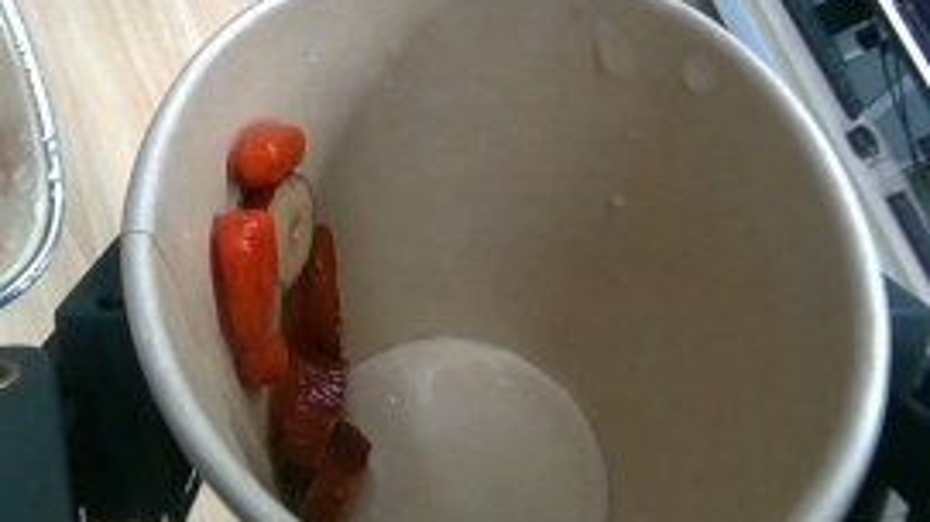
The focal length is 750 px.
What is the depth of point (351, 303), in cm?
14.4
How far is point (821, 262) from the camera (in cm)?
7.8
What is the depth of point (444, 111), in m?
0.119
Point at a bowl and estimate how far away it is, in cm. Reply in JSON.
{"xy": [588, 207], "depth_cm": 12.0}
